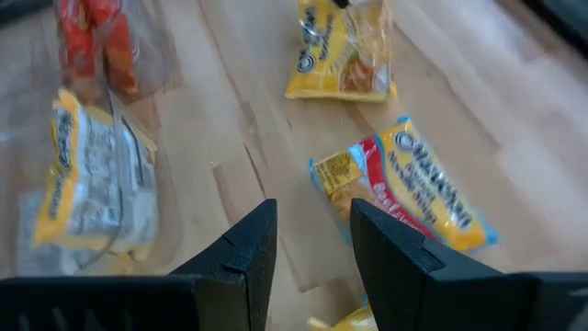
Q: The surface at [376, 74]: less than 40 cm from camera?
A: yes
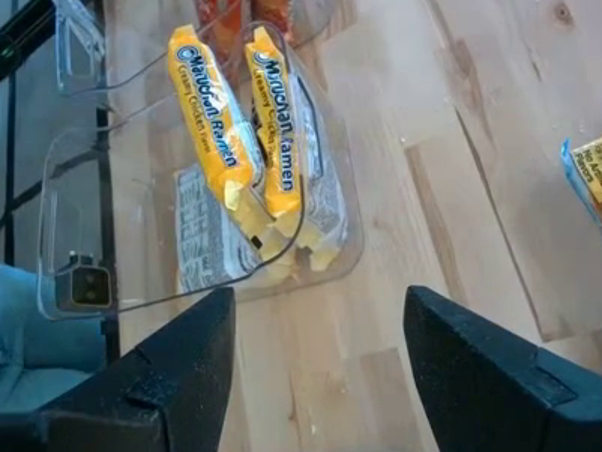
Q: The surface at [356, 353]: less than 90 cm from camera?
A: yes
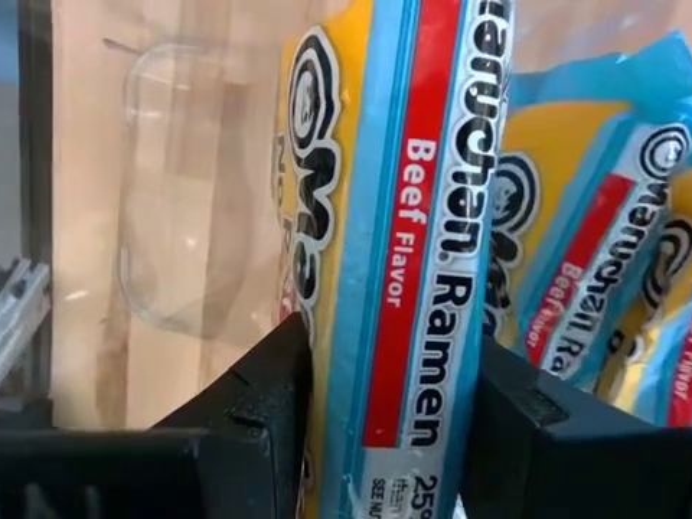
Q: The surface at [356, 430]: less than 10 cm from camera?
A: yes
